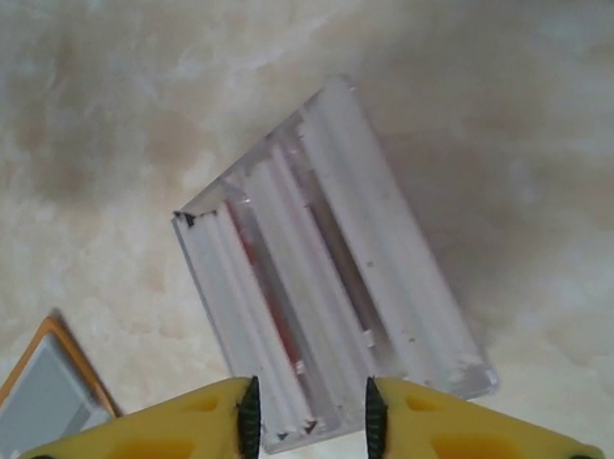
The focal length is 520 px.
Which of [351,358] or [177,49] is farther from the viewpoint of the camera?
[177,49]

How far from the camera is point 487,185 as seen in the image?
198 millimetres

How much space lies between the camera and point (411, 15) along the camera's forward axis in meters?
0.211

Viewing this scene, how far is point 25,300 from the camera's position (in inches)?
13.82

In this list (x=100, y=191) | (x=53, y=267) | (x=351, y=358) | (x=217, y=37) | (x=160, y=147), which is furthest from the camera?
(x=53, y=267)

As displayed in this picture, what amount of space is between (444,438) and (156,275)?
24.0cm

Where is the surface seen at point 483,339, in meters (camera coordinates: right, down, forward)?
(0.069, 0.043, 0.201)

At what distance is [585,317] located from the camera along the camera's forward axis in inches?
7.19

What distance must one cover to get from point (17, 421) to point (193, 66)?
259 mm

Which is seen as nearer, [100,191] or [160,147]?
[160,147]

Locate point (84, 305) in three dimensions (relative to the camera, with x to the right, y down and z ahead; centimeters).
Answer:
(-13.8, 4.7, 32.0)

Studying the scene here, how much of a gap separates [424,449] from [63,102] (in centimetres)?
33.0

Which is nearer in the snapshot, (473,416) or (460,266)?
(473,416)

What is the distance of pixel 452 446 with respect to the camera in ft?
0.233

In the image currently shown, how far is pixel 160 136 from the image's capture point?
11.20 inches

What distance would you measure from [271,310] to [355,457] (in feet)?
0.301

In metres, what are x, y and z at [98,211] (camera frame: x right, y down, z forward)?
(-0.126, -0.011, 0.312)

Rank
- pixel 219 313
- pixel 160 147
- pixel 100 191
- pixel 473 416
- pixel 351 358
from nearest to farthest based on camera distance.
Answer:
pixel 473 416 < pixel 351 358 < pixel 219 313 < pixel 160 147 < pixel 100 191

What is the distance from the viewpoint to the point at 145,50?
0.947 ft

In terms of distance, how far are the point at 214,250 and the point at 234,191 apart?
0.94 inches

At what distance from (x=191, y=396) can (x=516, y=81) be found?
16.8cm

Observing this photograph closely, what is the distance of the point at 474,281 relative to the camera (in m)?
0.202

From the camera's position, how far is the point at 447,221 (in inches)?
8.12
